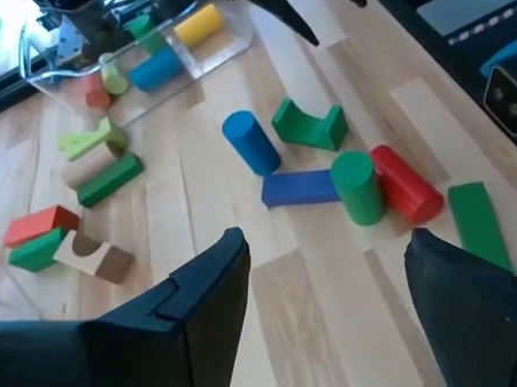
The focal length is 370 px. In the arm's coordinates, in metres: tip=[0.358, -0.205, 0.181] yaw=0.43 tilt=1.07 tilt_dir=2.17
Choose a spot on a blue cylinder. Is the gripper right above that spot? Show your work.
Blue cylinder: pixel (252, 141)
Going straight down, the gripper lands at: (390, 375)
Gap right in the image ≈ -0.076 m
Gap up in the image ≈ 0.167 m
Image right, in the arm's axes = (cos(yaw), sin(yaw)) = (cos(0.43), sin(0.43)) = (0.909, 0.417)
Image up, in the arm's axes = (-sin(yaw), cos(yaw)) = (-0.417, 0.909)
Move = gap right * image right + gap up * image up = -0.076 * (0.909, 0.417) + 0.167 * (-0.417, 0.909) = (-0.139, 0.120) m
New position = tip + move = (0.358, -0.205) + (-0.139, 0.120) = (0.219, -0.085) m
Distance to move = sqrt((-0.139)^2 + 0.120^2) = 0.184 m
Lined up (within 0.02 m)? 0.184 >= 0.02, so no
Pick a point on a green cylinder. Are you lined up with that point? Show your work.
Green cylinder: pixel (357, 188)
Going straight down, the gripper lands at: (390, 375)
Gap right in the image ≈ 0.003 m
Gap up in the image ≈ 0.097 m
Image right, in the arm's axes = (cos(yaw), sin(yaw)) = (cos(0.43), sin(0.43)) = (0.909, 0.417)
Image up, in the arm's axes = (-sin(yaw), cos(yaw)) = (-0.417, 0.909)
Move = gap right * image right + gap up * image up = 0.003 * (0.909, 0.417) + 0.097 * (-0.417, 0.909) = (-0.038, 0.089) m
New position = tip + move = (0.358, -0.205) + (-0.038, 0.089) = (0.320, -0.116) m
Distance to move = sqrt((-0.038)^2 + 0.089^2) = 0.097 m
Lined up (within 0.02 m)? 0.097 >= 0.02, so no
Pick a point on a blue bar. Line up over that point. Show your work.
Blue bar: pixel (300, 188)
Going straight down, the gripper lands at: (390, 375)
Gap right in the image ≈ -0.047 m
Gap up in the image ≈ 0.138 m
Image right, in the arm's axes = (cos(yaw), sin(yaw)) = (cos(0.43), sin(0.43)) = (0.909, 0.417)
Image up, in the arm's axes = (-sin(yaw), cos(yaw)) = (-0.417, 0.909)
Move = gap right * image right + gap up * image up = -0.047 * (0.909, 0.417) + 0.138 * (-0.417, 0.909) = (-0.100, 0.106) m
New position = tip + move = (0.358, -0.205) + (-0.100, 0.106) = (0.258, -0.099) m
Distance to move = sqrt((-0.100)^2 + 0.106^2) = 0.146 m
Lined up already (within 0.02 m)? 0.146 >= 0.02, so no
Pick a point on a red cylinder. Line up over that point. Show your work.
Red cylinder: pixel (406, 186)
Going straight down, the gripper lands at: (390, 375)
Gap right in the image ≈ 0.035 m
Gap up in the image ≈ 0.112 m
Image right, in the arm's axes = (cos(yaw), sin(yaw)) = (cos(0.43), sin(0.43)) = (0.909, 0.417)
Image up, in the arm's axes = (-sin(yaw), cos(yaw)) = (-0.417, 0.909)
Move = gap right * image right + gap up * image up = 0.035 * (0.909, 0.417) + 0.112 * (-0.417, 0.909) = (-0.015, 0.116) m
New position = tip + move = (0.358, -0.205) + (-0.015, 0.116) = (0.343, -0.089) m
Distance to move = sqrt((-0.015)^2 + 0.116^2) = 0.117 m
Lined up already (within 0.02 m)? 0.117 >= 0.02, so no
